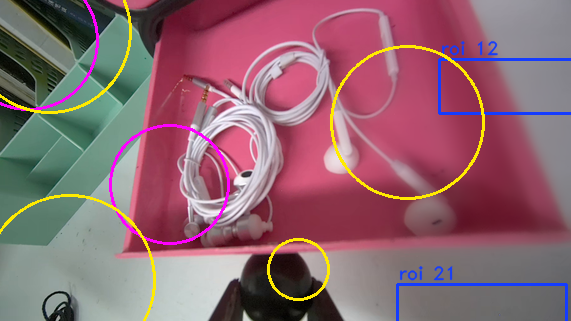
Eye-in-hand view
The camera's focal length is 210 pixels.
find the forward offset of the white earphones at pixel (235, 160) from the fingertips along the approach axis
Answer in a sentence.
Looking down the gripper's axis, the fingertips are behind the white earphones at pixel (235, 160) by 2.6 in.
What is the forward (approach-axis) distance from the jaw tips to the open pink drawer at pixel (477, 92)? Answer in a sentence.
Measured along the approach axis, the fingertips are short of the open pink drawer at pixel (477, 92) by 0.7 in.
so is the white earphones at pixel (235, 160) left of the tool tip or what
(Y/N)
Y
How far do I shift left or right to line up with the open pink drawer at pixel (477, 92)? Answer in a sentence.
The lateral shift required before the jaws line up with the open pink drawer at pixel (477, 92) is 2.9 in to the right.
